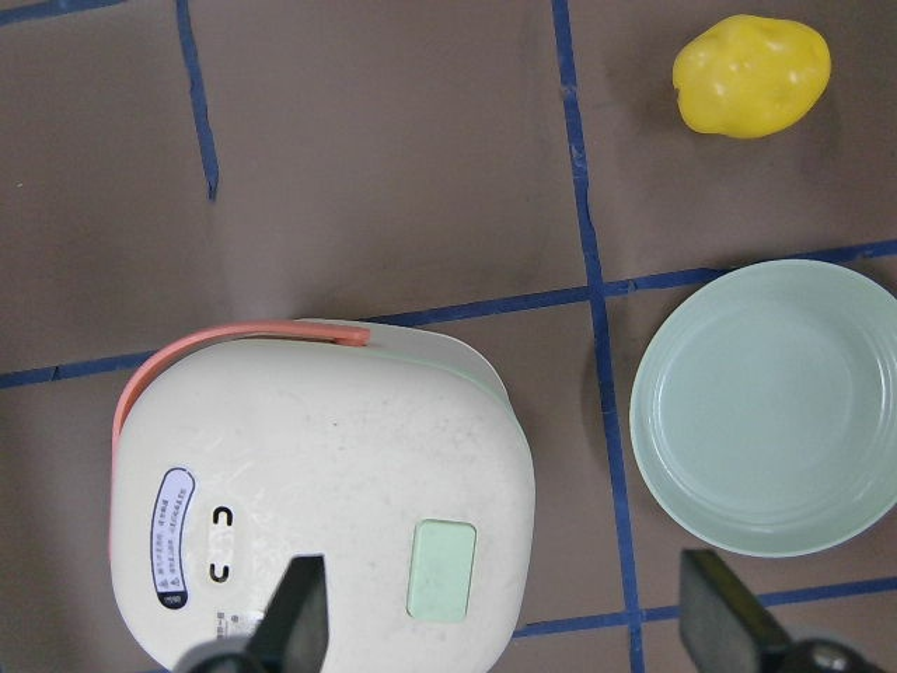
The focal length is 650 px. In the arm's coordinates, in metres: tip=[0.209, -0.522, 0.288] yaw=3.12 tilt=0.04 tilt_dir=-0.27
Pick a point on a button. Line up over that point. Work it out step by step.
Button: pixel (442, 567)
Spot straight below the gripper: (492, 452)
Offset right in the image ≈ -0.022 m
Offset up in the image ≈ -0.049 m
Image right, in the arm's axes = (cos(yaw), sin(yaw)) = (cos(3.12), sin(3.12)) = (-1.000, 0.022)
Image up, in the arm's axes = (-sin(yaw), cos(yaw)) = (-0.022, -1.000)
Move = offset right * image right + offset up * image up = -0.022 * (-1.000, 0.022) + (-0.049) * (-0.022, -1.000) = (0.023, 0.049) m
Target = tip + move = (0.209, -0.522) + (0.023, 0.049) = (0.232, -0.473) m
Distance to move = sqrt(0.023^2 + 0.049^2) = 0.054 m
Lined up already (within 0.02 m)? 0.054 >= 0.02, so no
